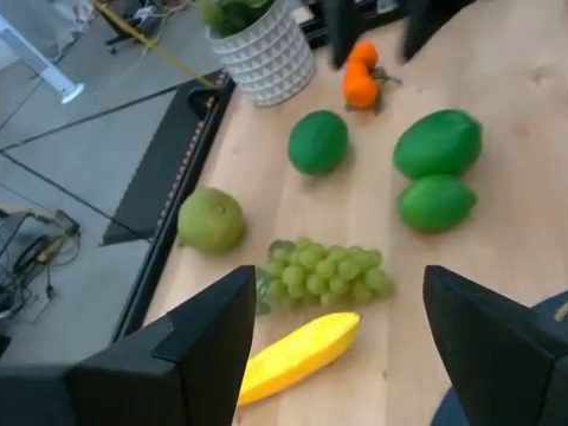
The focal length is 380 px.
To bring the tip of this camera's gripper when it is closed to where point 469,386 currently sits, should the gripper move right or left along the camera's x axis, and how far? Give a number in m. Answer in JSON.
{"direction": "right", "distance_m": 0.024}

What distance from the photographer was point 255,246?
466mm

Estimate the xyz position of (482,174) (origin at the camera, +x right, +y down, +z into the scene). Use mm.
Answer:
(199, -39, 369)

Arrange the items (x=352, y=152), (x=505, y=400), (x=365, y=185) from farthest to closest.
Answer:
(x=352, y=152) → (x=365, y=185) → (x=505, y=400)

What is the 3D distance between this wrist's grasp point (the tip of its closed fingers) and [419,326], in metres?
0.242

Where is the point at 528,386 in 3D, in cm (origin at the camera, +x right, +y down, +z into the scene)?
(4.3, 3.0, 6.3)

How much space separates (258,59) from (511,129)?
1.171 feet

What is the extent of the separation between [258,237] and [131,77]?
3872mm

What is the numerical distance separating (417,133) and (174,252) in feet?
1.149

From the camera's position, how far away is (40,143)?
391.5 cm

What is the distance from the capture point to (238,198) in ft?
1.755

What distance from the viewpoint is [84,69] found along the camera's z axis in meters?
4.766

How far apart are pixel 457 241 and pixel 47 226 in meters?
2.969

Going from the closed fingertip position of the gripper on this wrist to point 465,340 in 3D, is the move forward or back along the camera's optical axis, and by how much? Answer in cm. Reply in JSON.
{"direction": "back", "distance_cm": 2.4}

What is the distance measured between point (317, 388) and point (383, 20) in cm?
55.8

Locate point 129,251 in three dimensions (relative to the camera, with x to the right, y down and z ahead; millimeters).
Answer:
(-842, 211, 2160)

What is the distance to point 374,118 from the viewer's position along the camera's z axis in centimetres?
49.5

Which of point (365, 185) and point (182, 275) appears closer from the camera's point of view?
point (365, 185)

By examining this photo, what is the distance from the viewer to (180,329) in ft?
0.224

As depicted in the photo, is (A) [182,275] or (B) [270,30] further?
(B) [270,30]

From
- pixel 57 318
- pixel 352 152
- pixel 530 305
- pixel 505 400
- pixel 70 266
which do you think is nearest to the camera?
pixel 505 400

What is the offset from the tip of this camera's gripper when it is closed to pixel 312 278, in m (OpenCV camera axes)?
(0.008, 0.038, 0.232)

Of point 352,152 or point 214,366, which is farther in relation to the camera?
point 352,152

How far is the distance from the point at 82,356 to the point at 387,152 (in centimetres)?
191.0

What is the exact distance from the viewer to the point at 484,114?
411 mm

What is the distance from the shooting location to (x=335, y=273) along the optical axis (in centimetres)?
33.1

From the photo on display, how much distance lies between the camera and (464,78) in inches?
18.01
